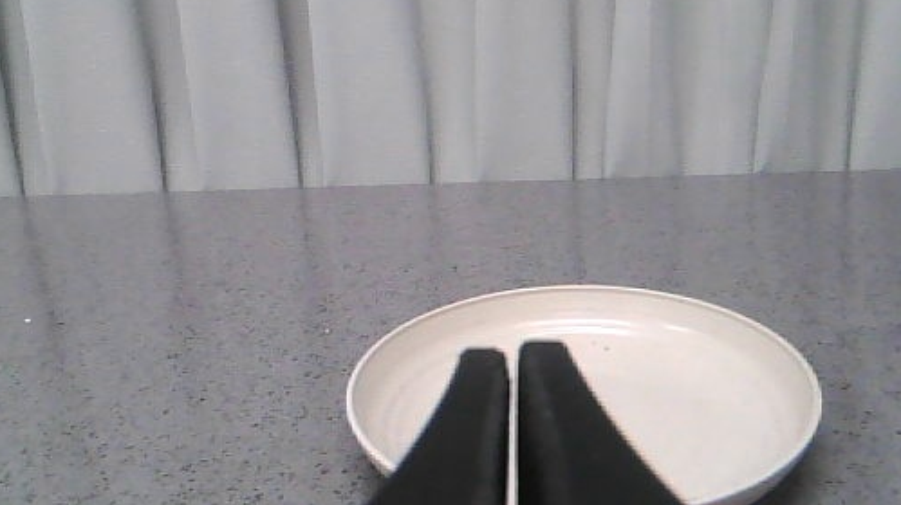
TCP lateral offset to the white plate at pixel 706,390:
9 centimeters right.
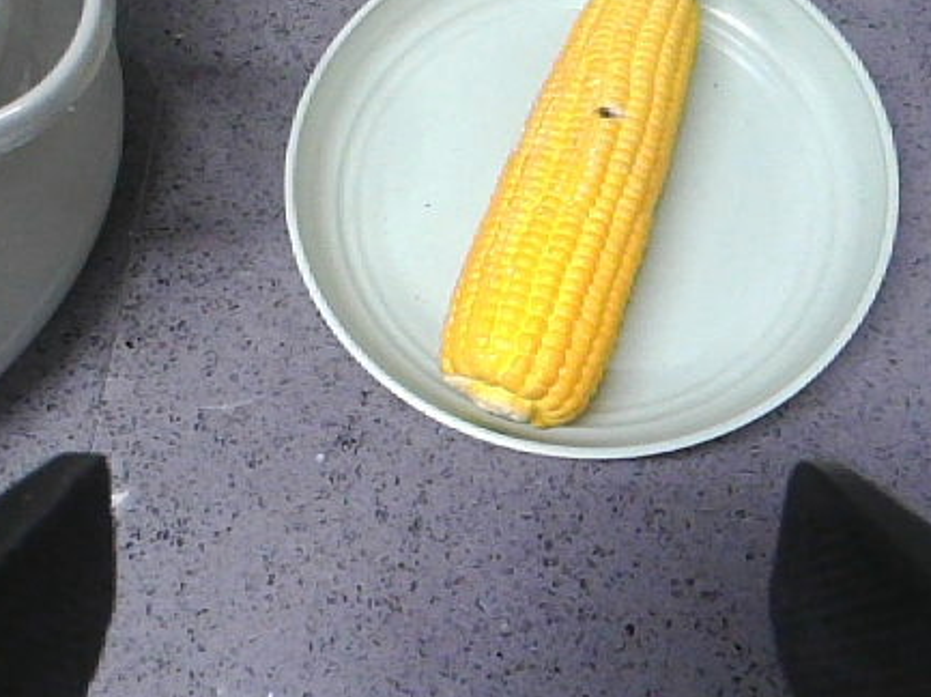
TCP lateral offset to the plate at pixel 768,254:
10 centimeters right.
